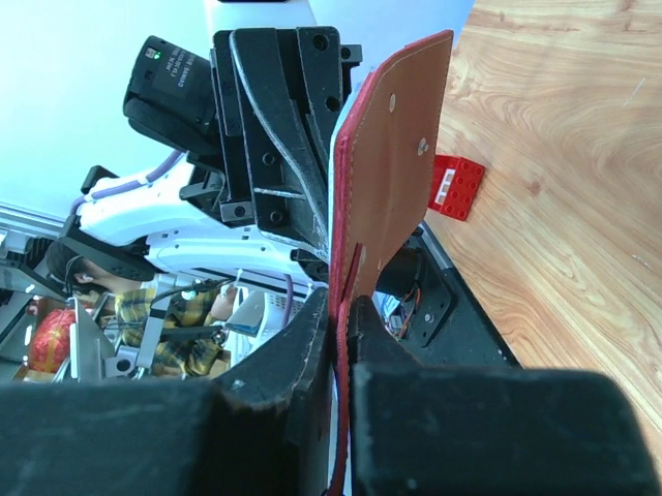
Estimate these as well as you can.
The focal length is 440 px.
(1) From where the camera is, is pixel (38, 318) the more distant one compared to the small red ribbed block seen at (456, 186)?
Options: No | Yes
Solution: Yes
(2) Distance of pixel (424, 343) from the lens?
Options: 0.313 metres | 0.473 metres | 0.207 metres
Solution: 0.473 metres
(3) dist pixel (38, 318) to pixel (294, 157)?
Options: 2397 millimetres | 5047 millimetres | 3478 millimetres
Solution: 5047 millimetres
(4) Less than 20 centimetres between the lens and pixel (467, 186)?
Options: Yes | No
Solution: No
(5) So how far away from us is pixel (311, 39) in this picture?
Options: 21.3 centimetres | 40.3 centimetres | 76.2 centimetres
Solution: 21.3 centimetres
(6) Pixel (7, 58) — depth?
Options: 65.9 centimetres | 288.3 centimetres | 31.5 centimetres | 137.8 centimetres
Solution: 65.9 centimetres
